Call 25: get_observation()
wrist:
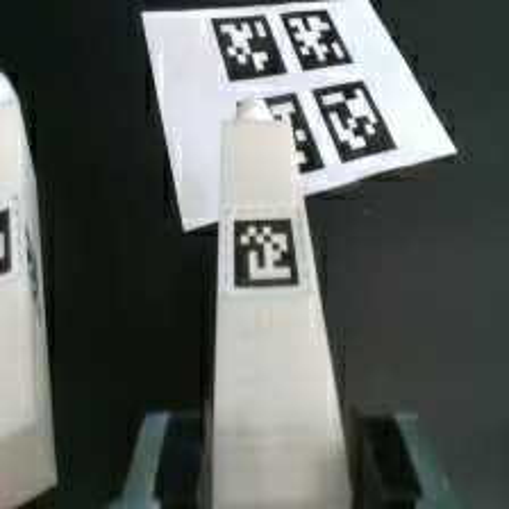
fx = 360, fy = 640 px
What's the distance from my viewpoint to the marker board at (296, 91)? 27.0 cm
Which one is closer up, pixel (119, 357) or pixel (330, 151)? pixel (119, 357)
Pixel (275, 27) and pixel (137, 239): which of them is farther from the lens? pixel (275, 27)
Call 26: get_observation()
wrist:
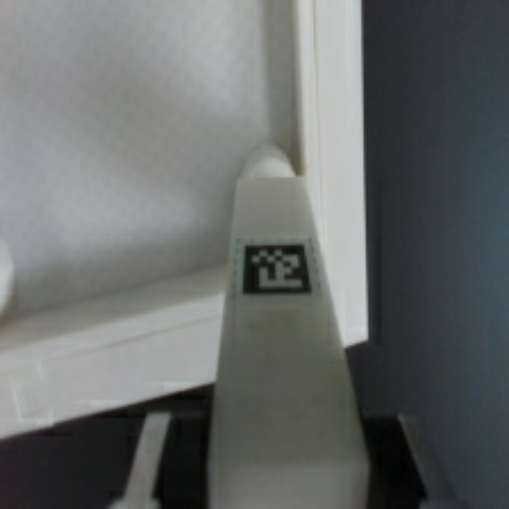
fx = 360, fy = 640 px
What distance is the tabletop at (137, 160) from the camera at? 20.0 cm
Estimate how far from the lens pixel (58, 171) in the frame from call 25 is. 20.2 cm
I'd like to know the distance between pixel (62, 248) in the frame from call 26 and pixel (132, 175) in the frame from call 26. 4.8 cm
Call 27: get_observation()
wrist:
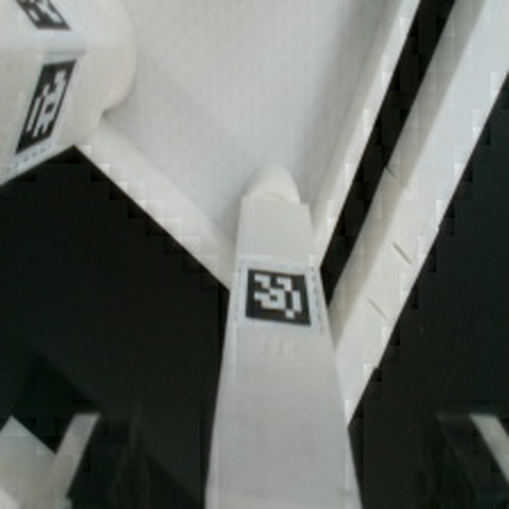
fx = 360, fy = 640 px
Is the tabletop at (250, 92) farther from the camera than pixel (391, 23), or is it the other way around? the tabletop at (250, 92)
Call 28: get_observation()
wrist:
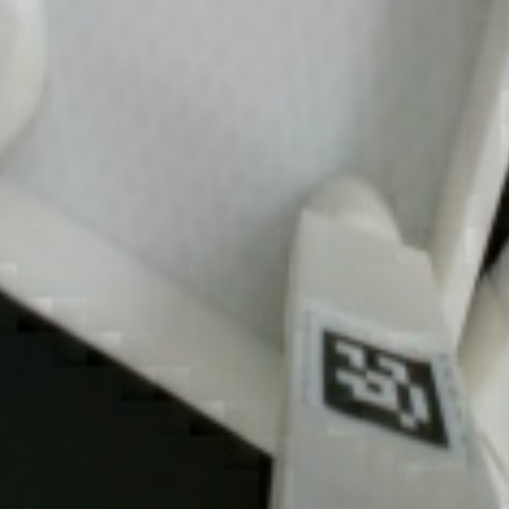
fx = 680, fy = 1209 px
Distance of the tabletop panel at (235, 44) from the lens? 18.6 cm
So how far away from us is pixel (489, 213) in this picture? 16.0 cm
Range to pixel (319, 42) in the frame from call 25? 30.4 cm
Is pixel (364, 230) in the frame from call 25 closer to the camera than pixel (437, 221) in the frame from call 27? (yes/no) no
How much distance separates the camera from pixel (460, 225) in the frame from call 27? 20.8 cm
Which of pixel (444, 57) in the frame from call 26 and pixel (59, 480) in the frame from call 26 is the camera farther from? pixel (59, 480) in the frame from call 26
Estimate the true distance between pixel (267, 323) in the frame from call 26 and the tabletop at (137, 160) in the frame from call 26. 13.7 cm
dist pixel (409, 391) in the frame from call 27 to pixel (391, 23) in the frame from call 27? 13.0 cm
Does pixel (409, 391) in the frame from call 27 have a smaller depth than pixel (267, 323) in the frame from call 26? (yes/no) no
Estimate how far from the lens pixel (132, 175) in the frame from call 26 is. 20.1 cm
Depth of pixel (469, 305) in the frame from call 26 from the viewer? 22.1 cm
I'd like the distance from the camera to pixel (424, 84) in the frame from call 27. 19.2 cm
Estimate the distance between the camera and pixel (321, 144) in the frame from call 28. 18.8 cm
